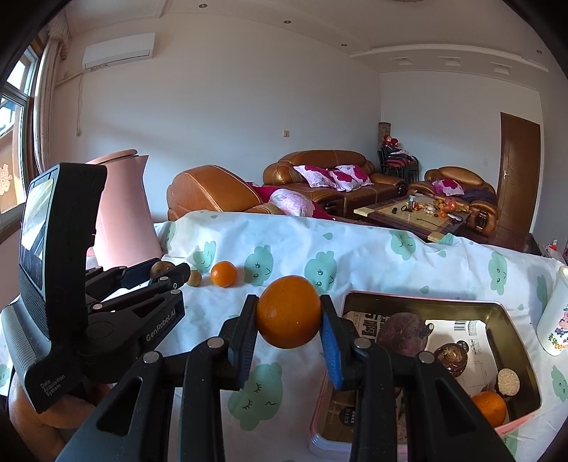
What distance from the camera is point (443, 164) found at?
3110 mm

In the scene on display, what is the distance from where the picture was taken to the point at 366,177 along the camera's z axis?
296.5 centimetres

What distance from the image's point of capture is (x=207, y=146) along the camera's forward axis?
2.129 meters

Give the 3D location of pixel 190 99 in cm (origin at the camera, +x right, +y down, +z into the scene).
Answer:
(-103.6, -156.5, 179.7)

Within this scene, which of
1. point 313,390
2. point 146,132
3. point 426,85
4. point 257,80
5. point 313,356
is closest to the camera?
point 313,390

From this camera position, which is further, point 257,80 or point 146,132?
point 257,80

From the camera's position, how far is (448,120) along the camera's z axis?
2713mm

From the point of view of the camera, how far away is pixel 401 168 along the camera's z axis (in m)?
3.367

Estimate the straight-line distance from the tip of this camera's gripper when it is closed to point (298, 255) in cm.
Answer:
18.0

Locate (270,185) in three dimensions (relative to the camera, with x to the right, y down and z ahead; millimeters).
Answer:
(-198, -723, 2573)

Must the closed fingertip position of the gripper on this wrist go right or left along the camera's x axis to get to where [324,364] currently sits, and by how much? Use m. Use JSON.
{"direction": "right", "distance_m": 0.034}

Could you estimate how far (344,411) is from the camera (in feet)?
0.432

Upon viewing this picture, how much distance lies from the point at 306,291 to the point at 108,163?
1.144 feet

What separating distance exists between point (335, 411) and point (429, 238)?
1371 mm

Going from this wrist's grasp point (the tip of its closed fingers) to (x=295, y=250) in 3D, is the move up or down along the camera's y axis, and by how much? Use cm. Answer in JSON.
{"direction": "up", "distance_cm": 2.8}

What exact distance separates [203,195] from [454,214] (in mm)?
2023

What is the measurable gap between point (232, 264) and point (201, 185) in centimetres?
104.7

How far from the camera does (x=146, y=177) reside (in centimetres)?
182.9

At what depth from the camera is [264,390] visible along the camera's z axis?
0.516ft

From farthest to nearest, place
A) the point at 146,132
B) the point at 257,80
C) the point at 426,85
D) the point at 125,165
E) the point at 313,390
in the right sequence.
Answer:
the point at 426,85
the point at 257,80
the point at 146,132
the point at 125,165
the point at 313,390

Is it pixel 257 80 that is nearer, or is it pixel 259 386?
pixel 259 386

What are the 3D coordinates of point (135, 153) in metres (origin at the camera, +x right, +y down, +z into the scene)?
(-0.263, -0.158, 0.286)

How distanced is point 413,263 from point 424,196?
107.41 inches

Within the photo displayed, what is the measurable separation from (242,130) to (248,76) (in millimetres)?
751

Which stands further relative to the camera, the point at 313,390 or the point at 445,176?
the point at 445,176

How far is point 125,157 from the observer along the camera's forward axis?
26.0cm

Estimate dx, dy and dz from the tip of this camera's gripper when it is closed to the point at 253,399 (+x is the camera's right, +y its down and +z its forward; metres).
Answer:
(-0.028, 0.091, 0.017)
